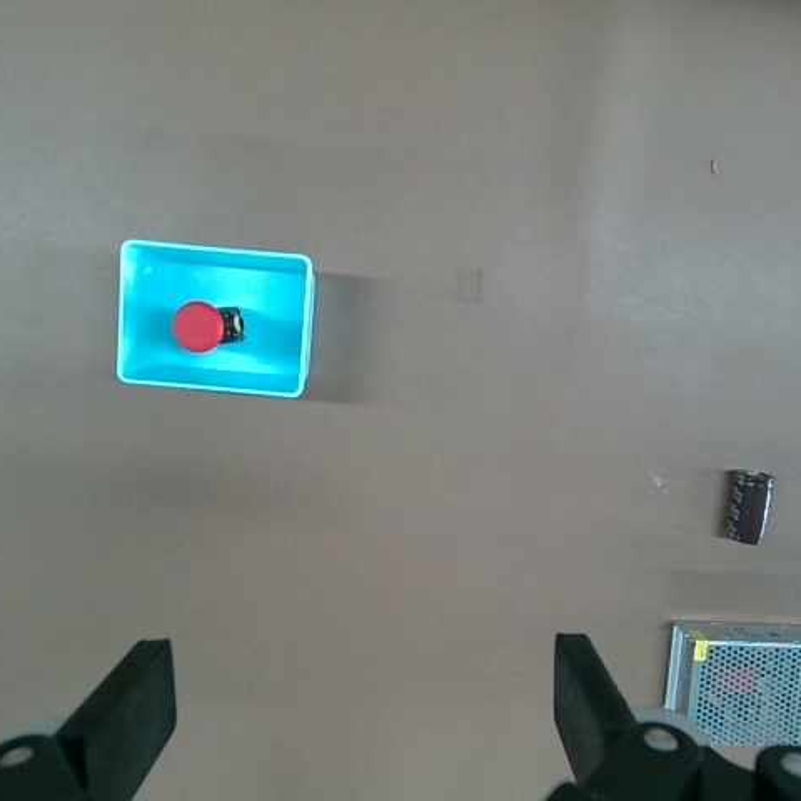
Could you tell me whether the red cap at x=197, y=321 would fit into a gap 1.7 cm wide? no
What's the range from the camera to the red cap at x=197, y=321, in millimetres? 480
